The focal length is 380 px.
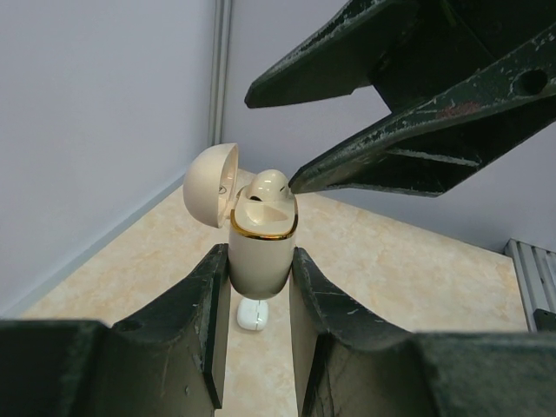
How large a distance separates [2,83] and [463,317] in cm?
74.5

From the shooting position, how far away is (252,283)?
0.397 ft

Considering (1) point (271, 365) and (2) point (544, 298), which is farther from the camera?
(2) point (544, 298)

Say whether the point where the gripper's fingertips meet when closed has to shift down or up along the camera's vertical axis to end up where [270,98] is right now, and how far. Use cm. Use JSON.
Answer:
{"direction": "up", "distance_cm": 6.3}

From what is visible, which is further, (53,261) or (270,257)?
(53,261)

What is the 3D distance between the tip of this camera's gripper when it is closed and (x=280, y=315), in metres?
0.46

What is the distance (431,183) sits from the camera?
173 mm

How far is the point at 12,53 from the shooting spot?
419mm

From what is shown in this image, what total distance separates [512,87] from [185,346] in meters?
0.12

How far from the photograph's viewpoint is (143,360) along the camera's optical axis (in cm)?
4.5

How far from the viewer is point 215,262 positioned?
4.70 inches

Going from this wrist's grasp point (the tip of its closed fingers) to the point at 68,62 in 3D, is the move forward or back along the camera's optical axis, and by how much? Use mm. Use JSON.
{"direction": "forward", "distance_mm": 346}

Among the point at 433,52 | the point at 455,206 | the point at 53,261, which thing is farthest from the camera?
the point at 455,206

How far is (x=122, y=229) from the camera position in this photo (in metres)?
0.70

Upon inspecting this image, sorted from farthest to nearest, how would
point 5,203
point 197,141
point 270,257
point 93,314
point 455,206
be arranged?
point 197,141
point 455,206
point 93,314
point 5,203
point 270,257

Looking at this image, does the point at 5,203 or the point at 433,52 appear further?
the point at 5,203

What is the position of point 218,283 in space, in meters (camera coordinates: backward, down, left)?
(-0.103, 0.021, 0.016)

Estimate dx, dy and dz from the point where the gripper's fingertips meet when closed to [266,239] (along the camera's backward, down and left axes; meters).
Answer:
(0.034, -0.010, -0.004)

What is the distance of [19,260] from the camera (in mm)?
523

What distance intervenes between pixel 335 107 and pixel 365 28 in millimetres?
723

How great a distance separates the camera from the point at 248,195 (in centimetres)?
13.0

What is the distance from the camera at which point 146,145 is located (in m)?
0.73

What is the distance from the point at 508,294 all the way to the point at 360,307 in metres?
0.75

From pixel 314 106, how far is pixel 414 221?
362mm

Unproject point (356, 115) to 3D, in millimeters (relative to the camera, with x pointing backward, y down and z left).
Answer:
(-832, -203, -171)

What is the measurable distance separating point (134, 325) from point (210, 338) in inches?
0.75

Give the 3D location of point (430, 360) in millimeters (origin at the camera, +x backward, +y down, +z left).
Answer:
(-33, 13, -13)
